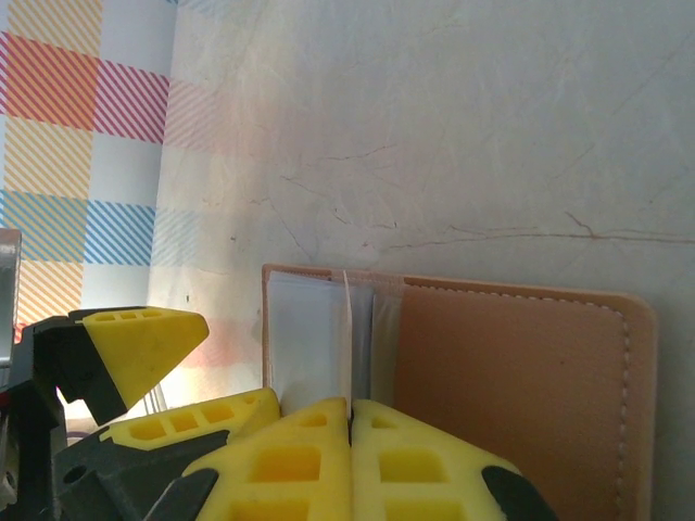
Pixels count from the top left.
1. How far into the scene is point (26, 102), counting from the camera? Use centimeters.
48.6 centimeters
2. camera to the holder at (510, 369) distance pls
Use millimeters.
92 millimeters
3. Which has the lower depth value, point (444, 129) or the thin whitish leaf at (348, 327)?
point (444, 129)
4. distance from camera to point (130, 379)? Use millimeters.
235 millimeters
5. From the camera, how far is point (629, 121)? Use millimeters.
78 millimeters
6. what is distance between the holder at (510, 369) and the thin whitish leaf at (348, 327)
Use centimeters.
5.8 centimeters
